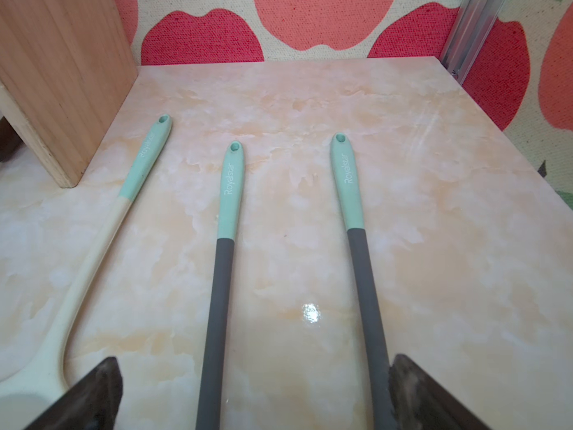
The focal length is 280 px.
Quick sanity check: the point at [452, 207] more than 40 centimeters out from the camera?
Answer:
no
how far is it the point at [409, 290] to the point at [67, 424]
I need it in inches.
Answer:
Roughly 6.9 inches in a straight line.
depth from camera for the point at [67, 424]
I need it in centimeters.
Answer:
It's about 6.6 centimeters away.
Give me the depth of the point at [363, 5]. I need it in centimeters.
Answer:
About 38.2 centimeters.
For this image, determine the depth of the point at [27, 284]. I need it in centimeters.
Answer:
About 16.2 centimeters from the camera.
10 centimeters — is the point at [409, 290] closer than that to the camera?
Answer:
no
